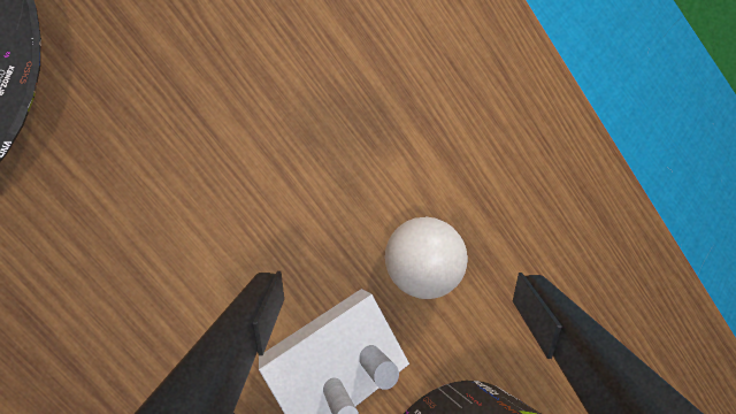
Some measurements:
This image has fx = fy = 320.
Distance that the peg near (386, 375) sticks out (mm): 22 mm
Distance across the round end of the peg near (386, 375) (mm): 12 mm
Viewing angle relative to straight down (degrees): 19°
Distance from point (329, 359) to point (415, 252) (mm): 66 mm
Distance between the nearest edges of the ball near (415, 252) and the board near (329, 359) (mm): 13 mm
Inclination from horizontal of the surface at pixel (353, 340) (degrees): 0°
